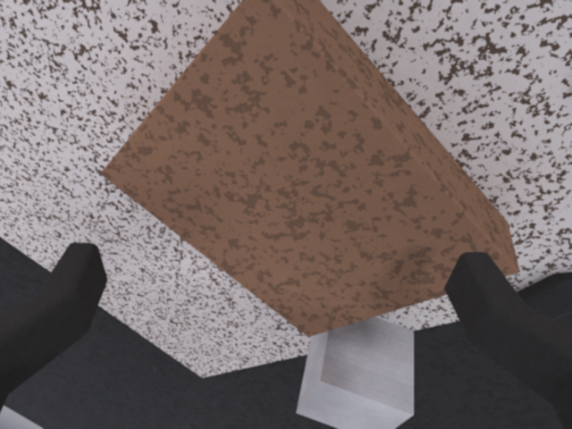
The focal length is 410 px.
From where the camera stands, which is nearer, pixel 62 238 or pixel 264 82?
pixel 264 82

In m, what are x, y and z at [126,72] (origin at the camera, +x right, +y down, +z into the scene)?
(-0.065, -0.058, 0.160)

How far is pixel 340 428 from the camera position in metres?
0.23

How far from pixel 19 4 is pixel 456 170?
0.579 ft

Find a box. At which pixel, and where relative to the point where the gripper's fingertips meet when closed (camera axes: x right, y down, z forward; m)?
[307, 172], offset (0.009, -0.031, 0.015)

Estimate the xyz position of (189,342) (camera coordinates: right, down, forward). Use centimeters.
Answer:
(-7.4, 9.8, 30.5)

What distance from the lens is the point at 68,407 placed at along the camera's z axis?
1.682 ft

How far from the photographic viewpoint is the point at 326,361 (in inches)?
8.10

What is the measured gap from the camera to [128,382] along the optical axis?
395 mm

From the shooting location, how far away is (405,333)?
9.01 inches

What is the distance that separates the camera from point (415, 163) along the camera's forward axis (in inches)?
5.07

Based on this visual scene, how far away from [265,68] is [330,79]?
0.062 ft

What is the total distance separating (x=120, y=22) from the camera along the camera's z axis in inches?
5.77

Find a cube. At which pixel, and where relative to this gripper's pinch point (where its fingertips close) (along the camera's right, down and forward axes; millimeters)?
[359,376], offset (39, 64, 80)

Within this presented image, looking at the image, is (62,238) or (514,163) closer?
(514,163)

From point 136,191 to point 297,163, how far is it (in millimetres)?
72

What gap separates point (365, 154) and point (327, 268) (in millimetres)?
58

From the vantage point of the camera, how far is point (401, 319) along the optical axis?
0.23 m
